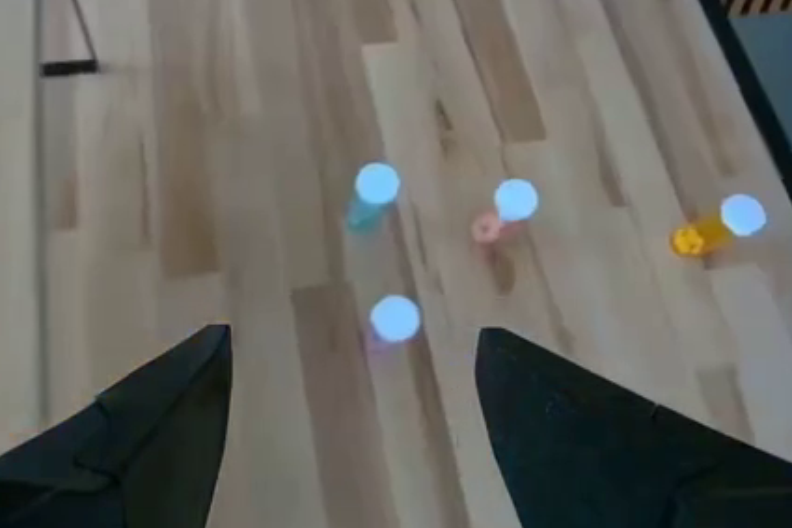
From the fingertips, the distance to the white-capped bottle near [392, 319] comes to 24 cm.
